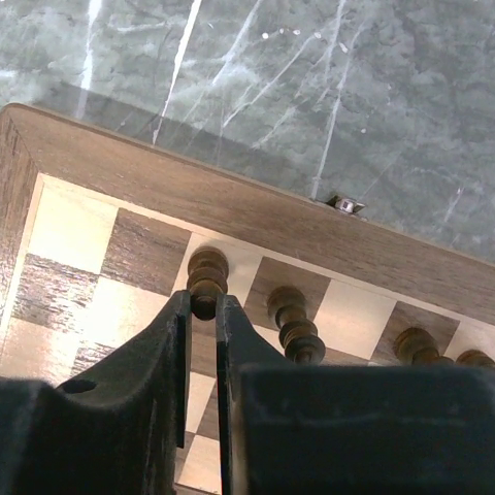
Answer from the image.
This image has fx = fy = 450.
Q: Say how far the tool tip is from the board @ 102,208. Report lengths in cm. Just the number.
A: 6.2
